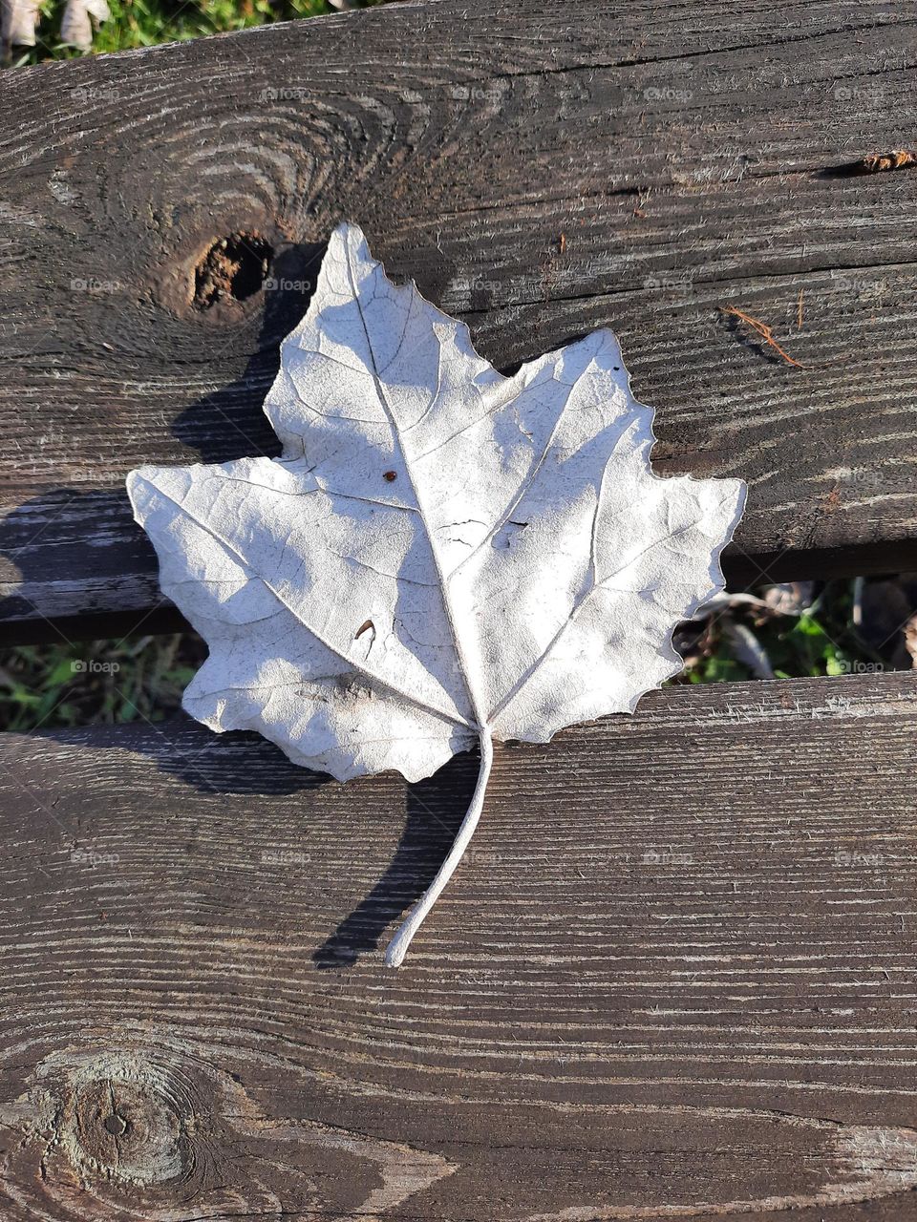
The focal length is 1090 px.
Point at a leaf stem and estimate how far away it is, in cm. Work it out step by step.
Position in the image: (449, 863)
Endpoints: (395, 965), (493, 743)
Apparent span = √((493 − 395)² + (965 − 743)²) = 243 px
Real span ≈ 3.7 cm
Depth = focal length × real span / apparent span = 1090 × 3.7 / 243 = 16.6 cm
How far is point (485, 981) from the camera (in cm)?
17.0
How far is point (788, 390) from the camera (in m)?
0.183
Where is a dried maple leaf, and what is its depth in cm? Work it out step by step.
Position in the image: (435, 542)
Endpoints: (165, 573), (740, 512)
Apparent span = √((740 − 165)² + (573 − 512)²) = 578 px
Real span ≈ 8.9 cm
Depth = focal length × real span / apparent span = 1090 × 8.9 / 578 = 16.8 cm
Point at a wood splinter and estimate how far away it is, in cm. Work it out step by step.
Position in the image: (760, 331)
Endpoints: (720, 305), (803, 367)
Apparent span = √((803 − 720)² + (367 − 305)²) = 104 px
Real span ≈ 1.7 cm
Depth = focal length × real span / apparent span = 1090 × 1.7 / 104 = 17.8 cm
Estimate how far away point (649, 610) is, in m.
0.169
